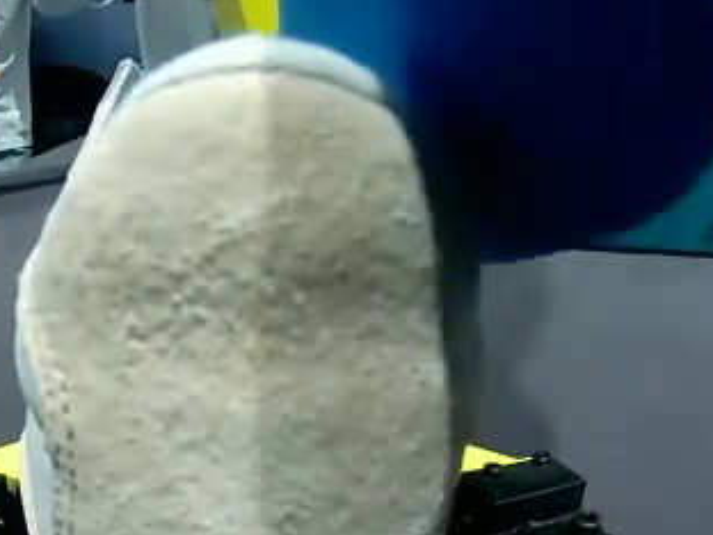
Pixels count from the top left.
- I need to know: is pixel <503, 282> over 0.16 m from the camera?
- yes
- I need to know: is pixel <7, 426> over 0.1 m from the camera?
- yes
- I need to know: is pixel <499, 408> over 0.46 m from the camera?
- no
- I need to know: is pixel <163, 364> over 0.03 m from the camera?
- yes
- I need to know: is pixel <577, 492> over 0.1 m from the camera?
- no
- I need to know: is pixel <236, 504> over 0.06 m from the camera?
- no
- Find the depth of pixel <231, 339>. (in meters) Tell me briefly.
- Estimated at 0.047 m.
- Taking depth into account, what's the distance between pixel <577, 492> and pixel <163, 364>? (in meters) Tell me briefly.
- It comes to 0.078 m.
